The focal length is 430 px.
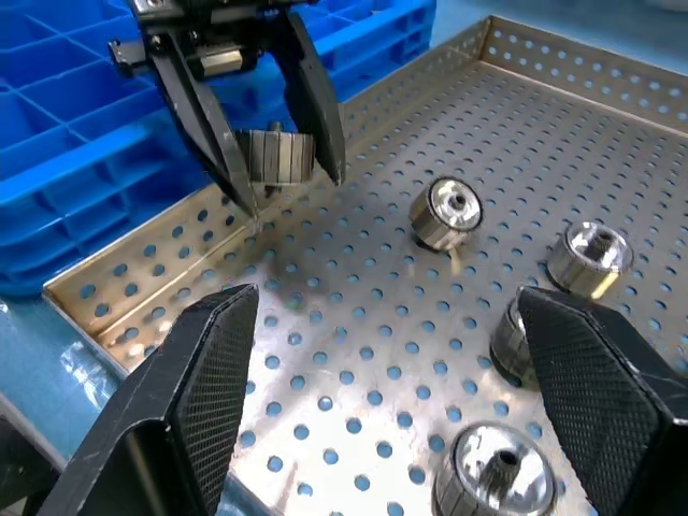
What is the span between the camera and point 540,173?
293 mm

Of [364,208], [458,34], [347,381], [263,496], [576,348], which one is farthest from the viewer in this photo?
[458,34]

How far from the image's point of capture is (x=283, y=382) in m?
0.184

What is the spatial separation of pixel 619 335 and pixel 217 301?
0.249ft

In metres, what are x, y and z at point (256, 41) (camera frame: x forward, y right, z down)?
(0.189, -0.038, -0.099)

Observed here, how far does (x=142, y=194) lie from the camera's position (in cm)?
20.9

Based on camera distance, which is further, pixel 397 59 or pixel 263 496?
pixel 397 59

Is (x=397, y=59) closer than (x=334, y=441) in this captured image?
No

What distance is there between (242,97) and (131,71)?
2.69 inches

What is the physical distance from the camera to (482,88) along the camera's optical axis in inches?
14.36

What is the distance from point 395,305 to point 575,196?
0.526ft

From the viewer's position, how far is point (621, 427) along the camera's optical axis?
0.214 feet

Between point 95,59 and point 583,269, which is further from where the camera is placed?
point 95,59

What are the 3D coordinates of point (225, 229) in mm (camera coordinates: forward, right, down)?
(229, -63, -16)

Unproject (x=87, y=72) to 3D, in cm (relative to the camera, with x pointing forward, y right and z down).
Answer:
(27.8, -17.0, -12.5)

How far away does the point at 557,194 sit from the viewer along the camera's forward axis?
0.921 ft

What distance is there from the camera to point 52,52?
0.289m

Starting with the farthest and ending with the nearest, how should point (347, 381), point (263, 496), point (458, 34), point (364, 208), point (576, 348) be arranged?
point (458, 34) → point (364, 208) → point (347, 381) → point (263, 496) → point (576, 348)

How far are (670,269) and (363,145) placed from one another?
204 mm

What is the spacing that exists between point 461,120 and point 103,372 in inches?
11.64

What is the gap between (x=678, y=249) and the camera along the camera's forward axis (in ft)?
0.835

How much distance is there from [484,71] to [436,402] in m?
0.327

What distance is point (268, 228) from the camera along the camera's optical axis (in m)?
0.241
